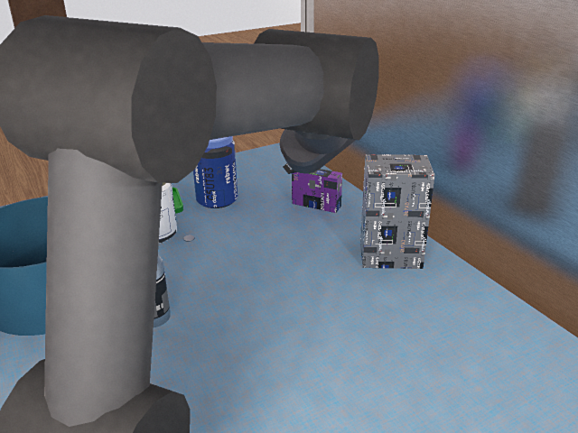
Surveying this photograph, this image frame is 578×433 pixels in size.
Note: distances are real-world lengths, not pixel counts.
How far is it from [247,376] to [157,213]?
39.6 cm

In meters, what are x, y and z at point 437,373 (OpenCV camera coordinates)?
(0.188, 0.199, 0.749)

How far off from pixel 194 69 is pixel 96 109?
2.94 inches

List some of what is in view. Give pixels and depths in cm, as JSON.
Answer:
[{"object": "box", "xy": [318, 189], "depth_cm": 109.9}]

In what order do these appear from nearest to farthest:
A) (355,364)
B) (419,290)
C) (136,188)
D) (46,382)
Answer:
(136,188) < (46,382) < (355,364) < (419,290)

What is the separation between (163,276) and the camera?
809mm

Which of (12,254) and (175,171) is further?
(12,254)

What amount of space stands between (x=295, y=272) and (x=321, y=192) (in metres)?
0.212

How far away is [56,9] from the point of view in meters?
3.112

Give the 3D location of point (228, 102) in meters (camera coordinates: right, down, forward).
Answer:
(-0.045, -0.085, 0.438)

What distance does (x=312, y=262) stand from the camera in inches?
38.11

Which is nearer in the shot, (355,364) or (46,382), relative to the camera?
(46,382)

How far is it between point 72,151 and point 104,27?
0.259 ft

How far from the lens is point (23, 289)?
778 mm

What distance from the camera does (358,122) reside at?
579 mm

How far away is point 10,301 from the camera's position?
78.8 cm

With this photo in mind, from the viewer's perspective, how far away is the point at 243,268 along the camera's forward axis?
954mm

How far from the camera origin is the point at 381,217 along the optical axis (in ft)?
2.963
